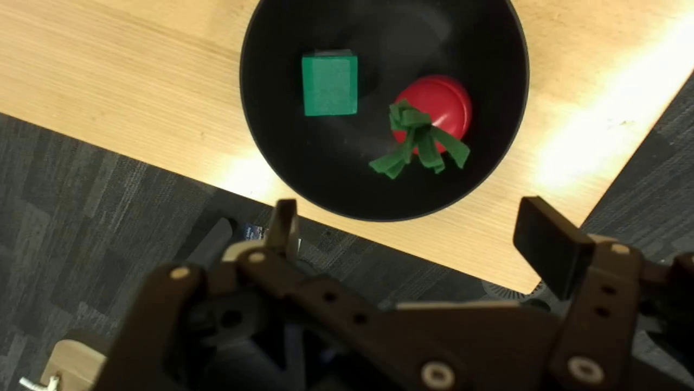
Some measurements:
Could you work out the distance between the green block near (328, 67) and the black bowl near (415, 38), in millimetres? 65 millimeters
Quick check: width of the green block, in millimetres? 37 millimeters
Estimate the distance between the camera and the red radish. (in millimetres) 251 millimeters
